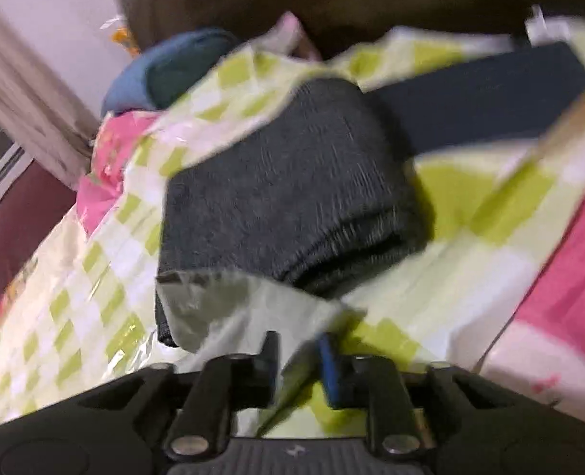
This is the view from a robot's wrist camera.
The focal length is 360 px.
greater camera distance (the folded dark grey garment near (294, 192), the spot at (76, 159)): spot at (76, 159)
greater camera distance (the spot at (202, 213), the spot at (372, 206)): spot at (202, 213)
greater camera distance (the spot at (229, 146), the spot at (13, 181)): spot at (13, 181)
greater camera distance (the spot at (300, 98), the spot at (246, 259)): spot at (300, 98)
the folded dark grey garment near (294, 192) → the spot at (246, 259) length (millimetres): 51
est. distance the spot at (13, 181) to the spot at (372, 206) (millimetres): 2294
